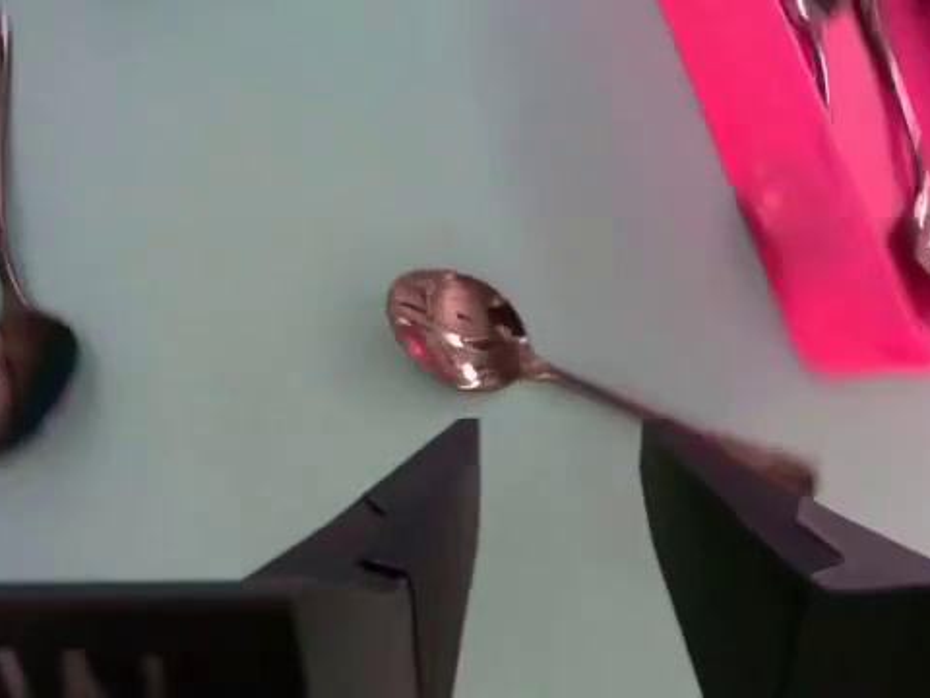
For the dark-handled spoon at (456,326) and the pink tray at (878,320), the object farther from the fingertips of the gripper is the pink tray.
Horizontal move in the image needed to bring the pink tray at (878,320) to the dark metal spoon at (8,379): left.
